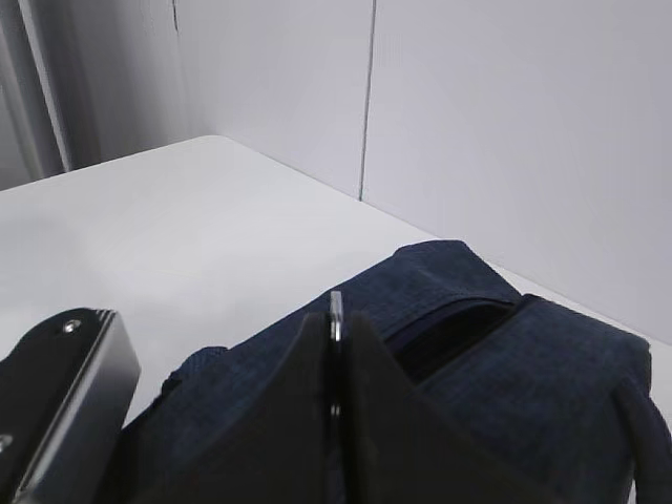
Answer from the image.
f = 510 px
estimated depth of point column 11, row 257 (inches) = 21
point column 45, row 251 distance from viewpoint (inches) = 22
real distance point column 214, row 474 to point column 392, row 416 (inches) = 1
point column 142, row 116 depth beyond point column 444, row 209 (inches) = 17
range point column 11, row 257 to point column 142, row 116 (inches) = 22
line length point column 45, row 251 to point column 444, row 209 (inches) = 17
